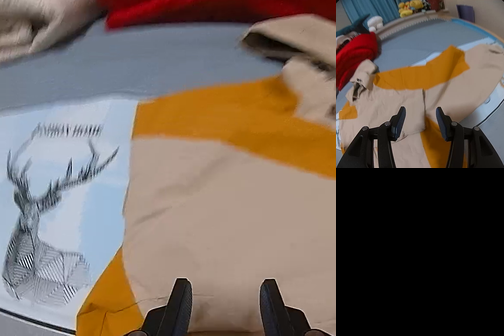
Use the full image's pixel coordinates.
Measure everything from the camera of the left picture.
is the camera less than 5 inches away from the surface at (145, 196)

No.

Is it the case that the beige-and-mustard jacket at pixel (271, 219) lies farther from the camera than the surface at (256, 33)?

No.

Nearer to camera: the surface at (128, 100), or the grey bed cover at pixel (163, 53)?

surface at (128, 100)

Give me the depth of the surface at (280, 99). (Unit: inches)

12.5

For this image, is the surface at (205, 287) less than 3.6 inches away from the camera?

No.

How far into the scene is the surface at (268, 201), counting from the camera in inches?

9.4

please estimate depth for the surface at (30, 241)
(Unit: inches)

10.6

